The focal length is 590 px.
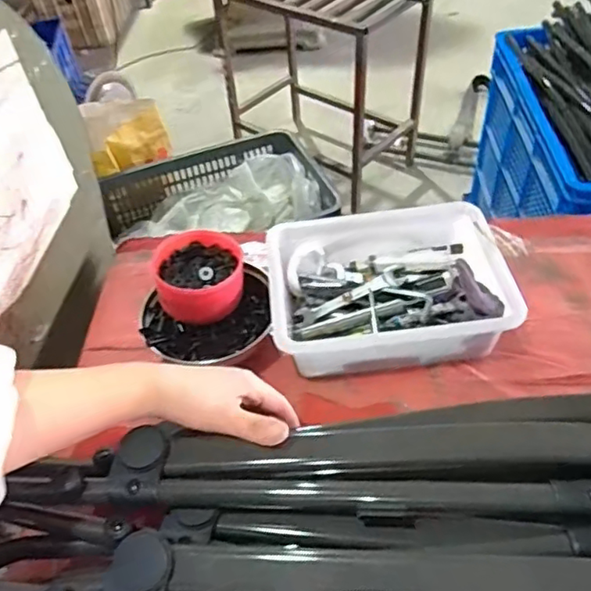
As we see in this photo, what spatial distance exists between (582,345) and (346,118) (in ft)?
6.32

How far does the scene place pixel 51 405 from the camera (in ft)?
1.38

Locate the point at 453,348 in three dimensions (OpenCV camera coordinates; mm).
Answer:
(157, 52, 585)

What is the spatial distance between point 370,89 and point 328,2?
0.71 metres

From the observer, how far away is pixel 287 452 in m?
0.45

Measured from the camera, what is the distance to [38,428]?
0.41 m

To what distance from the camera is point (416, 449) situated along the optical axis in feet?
1.44

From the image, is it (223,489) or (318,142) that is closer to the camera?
(223,489)

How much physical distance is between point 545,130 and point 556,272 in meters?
0.78

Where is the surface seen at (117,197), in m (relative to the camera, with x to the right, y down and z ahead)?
(-0.508, -0.280, 1.689)

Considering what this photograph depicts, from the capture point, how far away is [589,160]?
3.795 feet

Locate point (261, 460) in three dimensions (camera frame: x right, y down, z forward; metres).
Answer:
(-0.026, 0.126, 0.449)

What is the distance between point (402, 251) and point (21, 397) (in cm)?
44.2

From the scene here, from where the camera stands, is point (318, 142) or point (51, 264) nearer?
point (51, 264)

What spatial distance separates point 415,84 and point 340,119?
321mm

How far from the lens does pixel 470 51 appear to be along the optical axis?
8.605ft

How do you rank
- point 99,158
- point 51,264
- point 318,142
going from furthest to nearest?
1. point 318,142
2. point 99,158
3. point 51,264

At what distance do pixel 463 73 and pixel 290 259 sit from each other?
2244mm

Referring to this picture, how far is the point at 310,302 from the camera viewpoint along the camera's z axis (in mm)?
664

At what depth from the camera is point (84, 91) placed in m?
2.33

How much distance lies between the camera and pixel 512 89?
4.713 feet

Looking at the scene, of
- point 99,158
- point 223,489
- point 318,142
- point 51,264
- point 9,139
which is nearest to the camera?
point 223,489

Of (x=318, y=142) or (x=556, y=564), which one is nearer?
(x=556, y=564)
